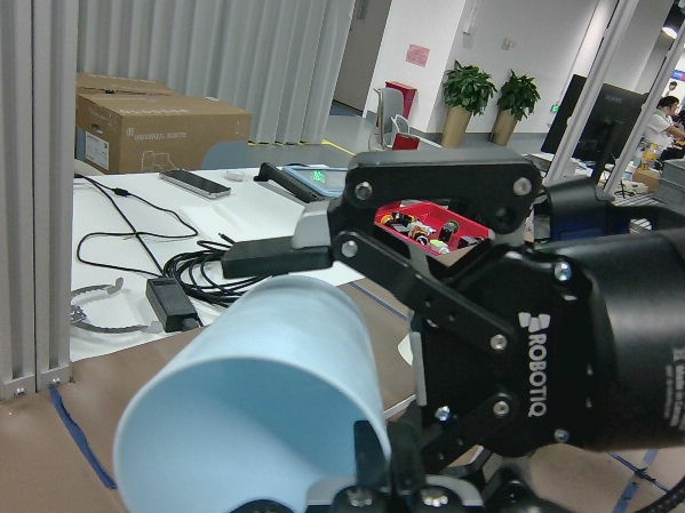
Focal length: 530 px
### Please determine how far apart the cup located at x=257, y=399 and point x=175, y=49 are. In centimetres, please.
About 386.9 centimetres.

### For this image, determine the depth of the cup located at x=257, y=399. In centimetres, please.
I'd say 19.9 centimetres.

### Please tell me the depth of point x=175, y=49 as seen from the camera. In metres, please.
It's about 3.615 metres away.

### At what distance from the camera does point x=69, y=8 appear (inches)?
Maybe 15.1 inches.

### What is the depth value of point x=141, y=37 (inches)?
I'd say 135.1 inches.

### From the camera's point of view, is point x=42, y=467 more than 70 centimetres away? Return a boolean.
False

